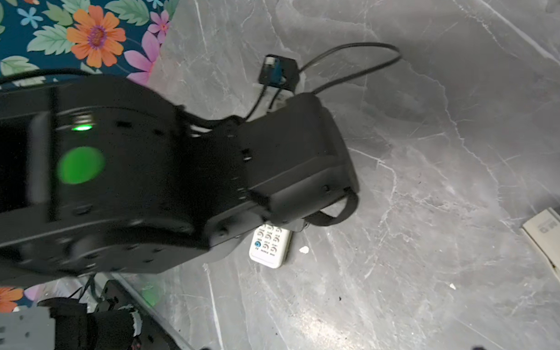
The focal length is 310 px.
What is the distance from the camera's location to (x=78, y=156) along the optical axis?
0.146m

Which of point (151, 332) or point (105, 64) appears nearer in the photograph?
point (151, 332)

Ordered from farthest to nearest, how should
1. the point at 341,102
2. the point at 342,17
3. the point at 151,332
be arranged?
the point at 151,332, the point at 342,17, the point at 341,102

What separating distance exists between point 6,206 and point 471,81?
369 millimetres

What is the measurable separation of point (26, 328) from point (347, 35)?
50.4 cm

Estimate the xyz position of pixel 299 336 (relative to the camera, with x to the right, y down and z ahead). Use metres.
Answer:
(0.026, 0.181, 0.362)

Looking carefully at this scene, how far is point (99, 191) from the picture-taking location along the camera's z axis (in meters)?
0.139

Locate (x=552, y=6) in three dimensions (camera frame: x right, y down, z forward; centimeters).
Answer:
(27.7, -16.3, 27.3)

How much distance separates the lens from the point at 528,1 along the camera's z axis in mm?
288

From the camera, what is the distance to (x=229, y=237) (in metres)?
0.185

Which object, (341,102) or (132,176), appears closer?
(132,176)

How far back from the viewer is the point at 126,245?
0.137m

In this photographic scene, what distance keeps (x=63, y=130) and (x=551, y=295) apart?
1.154 ft

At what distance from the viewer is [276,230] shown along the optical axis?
1.285 feet

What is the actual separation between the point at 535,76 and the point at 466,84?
2.52 inches

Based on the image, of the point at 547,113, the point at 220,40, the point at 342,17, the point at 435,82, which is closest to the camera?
the point at 547,113

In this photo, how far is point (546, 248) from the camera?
208 millimetres

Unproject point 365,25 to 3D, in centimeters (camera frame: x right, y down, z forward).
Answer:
(11.7, -18.7, 40.4)

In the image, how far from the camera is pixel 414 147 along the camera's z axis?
12.92 inches

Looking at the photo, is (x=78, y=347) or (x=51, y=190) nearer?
(x=51, y=190)

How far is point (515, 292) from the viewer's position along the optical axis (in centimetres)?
24.1

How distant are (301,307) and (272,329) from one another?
0.160 ft

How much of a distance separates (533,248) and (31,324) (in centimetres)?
54.2
